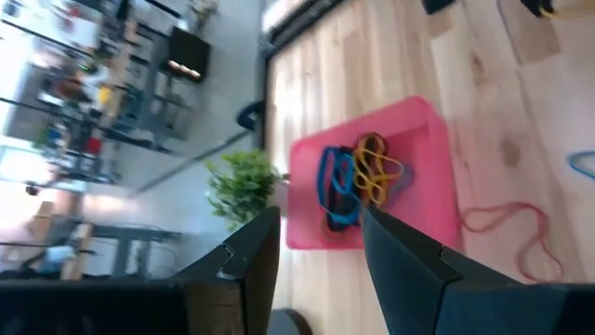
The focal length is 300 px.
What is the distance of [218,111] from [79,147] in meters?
2.136

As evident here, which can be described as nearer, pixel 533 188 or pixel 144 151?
pixel 533 188

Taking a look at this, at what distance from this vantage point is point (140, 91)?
11.550 ft

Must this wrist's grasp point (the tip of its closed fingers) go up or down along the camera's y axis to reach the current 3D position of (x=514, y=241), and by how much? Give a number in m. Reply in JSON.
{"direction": "down", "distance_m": 0.057}

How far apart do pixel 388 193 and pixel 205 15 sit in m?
4.418

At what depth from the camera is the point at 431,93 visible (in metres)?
0.428

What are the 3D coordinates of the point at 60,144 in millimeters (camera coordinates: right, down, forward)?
(-3006, -319, 3748)

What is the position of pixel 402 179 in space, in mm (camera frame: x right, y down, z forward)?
(147, 14, 428)

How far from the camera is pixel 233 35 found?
10.771ft

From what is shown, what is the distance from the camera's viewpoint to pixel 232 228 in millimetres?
546

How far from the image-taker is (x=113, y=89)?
3297 millimetres

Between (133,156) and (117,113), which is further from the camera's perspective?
(133,156)

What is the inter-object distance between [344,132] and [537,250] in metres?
0.280

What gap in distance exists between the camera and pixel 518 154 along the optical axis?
13.03 inches

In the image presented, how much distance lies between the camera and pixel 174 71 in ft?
11.480

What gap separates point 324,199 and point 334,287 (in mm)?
141

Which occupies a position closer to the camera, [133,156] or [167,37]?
[167,37]

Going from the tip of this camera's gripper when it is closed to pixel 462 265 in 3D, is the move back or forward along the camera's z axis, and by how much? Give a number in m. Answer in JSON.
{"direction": "back", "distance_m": 0.045}

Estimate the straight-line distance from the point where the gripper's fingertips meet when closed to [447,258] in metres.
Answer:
0.048

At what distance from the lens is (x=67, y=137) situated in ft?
12.263

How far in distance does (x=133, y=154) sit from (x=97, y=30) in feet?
7.417

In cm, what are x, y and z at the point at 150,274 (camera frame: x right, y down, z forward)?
(-151.8, 105.4, 303.4)

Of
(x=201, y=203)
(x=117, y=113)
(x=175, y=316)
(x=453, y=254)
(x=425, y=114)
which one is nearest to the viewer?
(x=175, y=316)

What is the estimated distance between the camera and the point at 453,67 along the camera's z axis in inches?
16.13

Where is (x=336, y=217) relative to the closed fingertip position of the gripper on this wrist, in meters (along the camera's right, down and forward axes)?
(0.046, 0.055, 0.354)

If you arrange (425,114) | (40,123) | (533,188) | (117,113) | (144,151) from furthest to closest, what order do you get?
(144,151) → (40,123) → (117,113) → (425,114) → (533,188)

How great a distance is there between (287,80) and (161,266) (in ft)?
9.887
